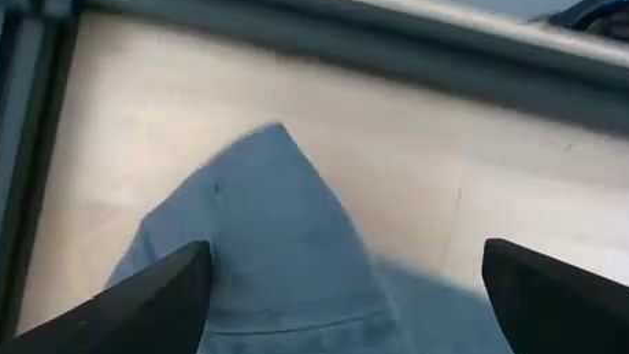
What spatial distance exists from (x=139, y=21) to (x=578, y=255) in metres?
0.17

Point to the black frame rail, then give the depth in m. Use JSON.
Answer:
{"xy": [407, 41], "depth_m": 0.136}

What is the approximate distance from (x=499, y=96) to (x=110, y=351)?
5.08 inches

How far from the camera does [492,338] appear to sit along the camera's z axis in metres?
0.16

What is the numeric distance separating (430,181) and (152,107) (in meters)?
0.10

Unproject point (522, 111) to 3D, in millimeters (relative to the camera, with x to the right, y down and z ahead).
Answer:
(70, -22, 150)

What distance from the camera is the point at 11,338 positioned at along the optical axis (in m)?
0.15

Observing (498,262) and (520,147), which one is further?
(520,147)

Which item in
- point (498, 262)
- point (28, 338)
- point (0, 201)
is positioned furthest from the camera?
point (0, 201)

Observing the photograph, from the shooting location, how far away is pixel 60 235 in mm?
152

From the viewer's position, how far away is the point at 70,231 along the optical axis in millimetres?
152

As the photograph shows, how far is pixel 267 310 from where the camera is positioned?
4.14 inches

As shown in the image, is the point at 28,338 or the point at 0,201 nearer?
the point at 28,338

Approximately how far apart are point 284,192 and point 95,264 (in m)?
0.09

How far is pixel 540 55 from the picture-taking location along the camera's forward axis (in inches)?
5.34

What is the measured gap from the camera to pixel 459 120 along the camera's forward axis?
150 millimetres

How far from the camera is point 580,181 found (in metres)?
0.15

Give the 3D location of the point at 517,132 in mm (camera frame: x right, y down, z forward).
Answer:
(68, -15, 151)
